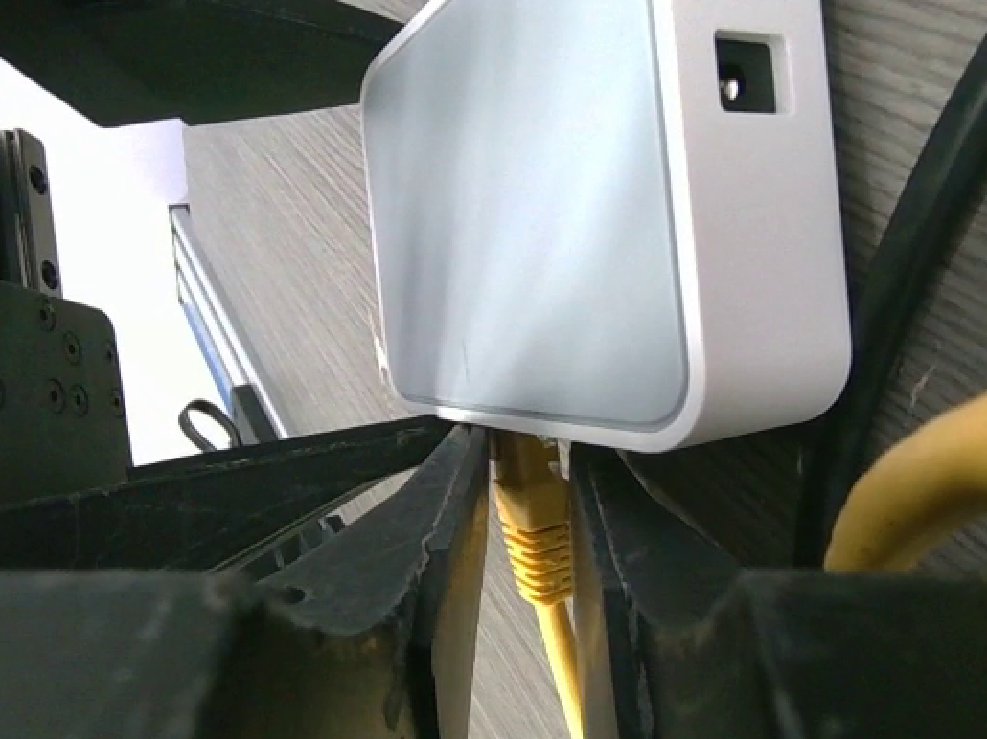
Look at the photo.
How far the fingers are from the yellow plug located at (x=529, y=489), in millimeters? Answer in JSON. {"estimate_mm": 14}
